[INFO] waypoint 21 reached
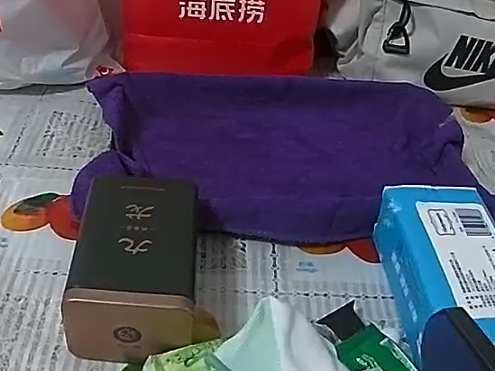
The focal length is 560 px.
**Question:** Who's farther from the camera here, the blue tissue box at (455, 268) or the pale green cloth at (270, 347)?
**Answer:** blue tissue box

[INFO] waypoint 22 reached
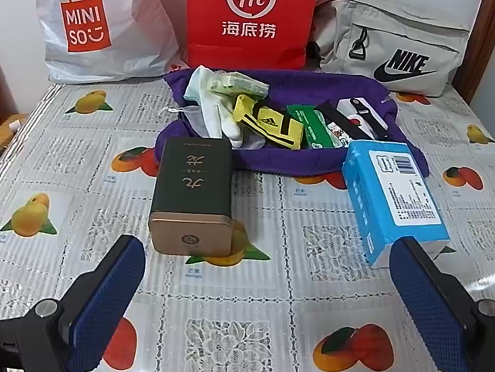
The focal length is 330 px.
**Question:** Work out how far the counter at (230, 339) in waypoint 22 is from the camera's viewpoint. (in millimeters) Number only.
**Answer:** 265

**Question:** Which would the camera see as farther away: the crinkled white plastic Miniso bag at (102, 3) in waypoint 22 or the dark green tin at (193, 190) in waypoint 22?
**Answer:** crinkled white plastic Miniso bag

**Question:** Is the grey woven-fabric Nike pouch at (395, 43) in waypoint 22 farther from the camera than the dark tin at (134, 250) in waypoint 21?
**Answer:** yes

